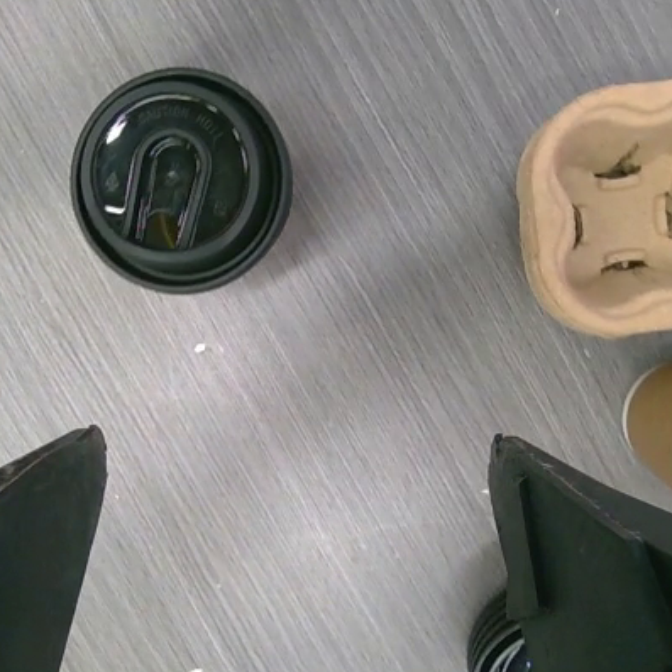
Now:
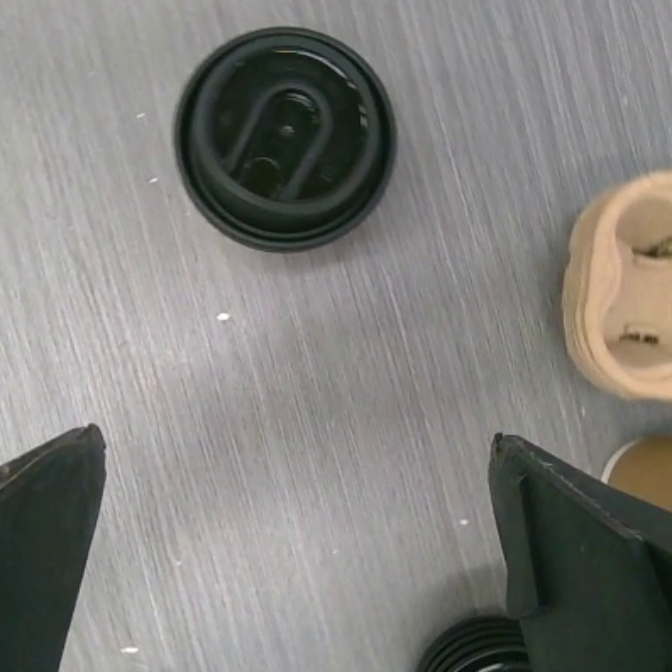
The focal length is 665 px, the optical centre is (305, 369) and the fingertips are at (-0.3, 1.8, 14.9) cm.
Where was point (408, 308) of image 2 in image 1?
[377, 293]
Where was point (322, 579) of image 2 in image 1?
[357, 575]
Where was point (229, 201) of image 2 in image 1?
[137, 262]
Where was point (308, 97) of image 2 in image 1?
[181, 138]
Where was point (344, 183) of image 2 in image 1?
[238, 213]
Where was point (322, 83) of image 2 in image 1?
[191, 120]
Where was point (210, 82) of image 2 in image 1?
[88, 156]
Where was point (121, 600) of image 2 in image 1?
[176, 629]
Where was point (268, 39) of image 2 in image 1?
[128, 95]
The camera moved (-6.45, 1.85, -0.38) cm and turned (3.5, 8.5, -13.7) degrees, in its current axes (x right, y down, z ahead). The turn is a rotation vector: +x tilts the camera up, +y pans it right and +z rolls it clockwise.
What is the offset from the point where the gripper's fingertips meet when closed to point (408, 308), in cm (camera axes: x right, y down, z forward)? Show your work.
Same point in image 1: (377, 293)
Lens distortion: small
Corrected for the turn = (377, 293) rotated by (-3.5, -8.5, 13.7) degrees = (290, 341)
Disparity in x = 290 - 408 = -118 px
Pixels from centre = 290 - 305 = -15 px
Depth = (focal length × move right - pixels from centre × move ahead) / disparity = (665 × (-6.45) - (-15) × (-0.38)) / (-118) = (-4289.25 - 5.7) / (-118) = -4294.95 / (-118) = 36.4 cm
Right of the camera = (x - centre x) × depth / focal length = (408 - 305) × 36.4 / 665 = 5.6 cm
Down from the camera = (y - centre y) × depth / focal length = (308 - 369) × 36.4 / 665 = -3.3 cm
Offset = (right, down, depth) - fingertips = (5.6, -3.3, 36.4) - (-0.3, 1.8, 14.9) = (5.9, -5.1, 21.5) cm
Is that point where the fingertips would close? no
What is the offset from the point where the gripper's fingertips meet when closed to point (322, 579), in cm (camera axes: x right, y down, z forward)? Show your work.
Same point in image 1: (357, 575)
Lens distortion: small
Corrected for the turn = (357, 575) rotated by (-3.5, -8.5, 13.7) degrees = (203, 616)
Disparity in x = 203 - 322 = -119 px
Pixels from centre = 203 - 305 = -102 px
Depth = (focal length × move right - pixels from centre × move ahead) / disparity = (665 × (-6.45) - (-102) × (-0.38)) / (-119) = (-4289.25 - 38.76) / (-119) = -4328.01 / (-119) = 36.4 cm
Right of the camera = (x - centre x) × depth / focal length = (322 - 305) × 36.4 / 665 = 0.9 cm
Down from the camera = (y - centre y) × depth / focal length = (579 - 369) × 36.4 / 665 = 11.5 cm
Offset = (right, down, depth) - fingertips = (0.9, 11.5, 36.4) - (-0.3, 1.8, 14.9) = (1.2, 9.7, 21.5) cm
Is that point where the fingertips would close? no
